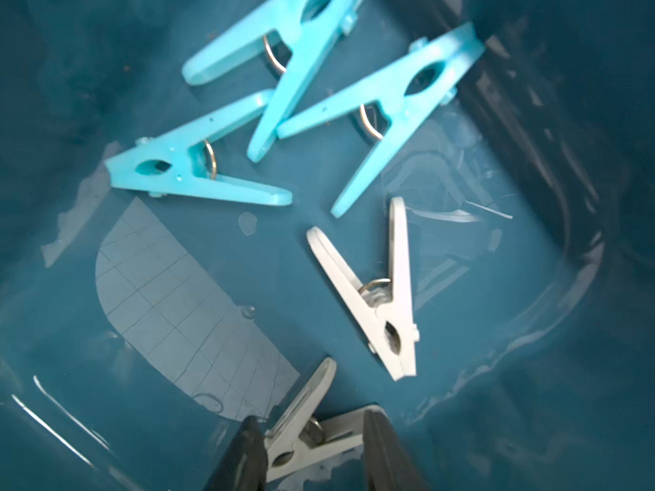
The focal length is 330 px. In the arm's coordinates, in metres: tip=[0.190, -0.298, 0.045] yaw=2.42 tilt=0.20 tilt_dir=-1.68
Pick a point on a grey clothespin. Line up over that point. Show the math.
Grey clothespin: pixel (299, 438)
Going straight down, the gripper lands at: (311, 362)
Offset right in the picture ~ -0.004 m
Offset up in the picture ~ -0.027 m
Picture right, in the arm's axes = (cos(yaw), sin(yaw)) = (cos(2.42), sin(2.42)) = (-0.751, 0.661)
Picture up, in the arm's axes = (-sin(yaw), cos(yaw)) = (-0.661, -0.751)
Move = offset right * picture right + offset up * picture up = -0.004 * (-0.751, 0.661) + (-0.027) * (-0.661, -0.751) = (0.021, 0.018) m
Target = tip + move = (0.190, -0.298) + (0.021, 0.018) = (0.211, -0.280) m
Length of the move = sqrt(0.021**2 + 0.018**2) = 0.028 m
Lined up to begin with (within 0.02 m)? 0.028 >= 0.02, so no
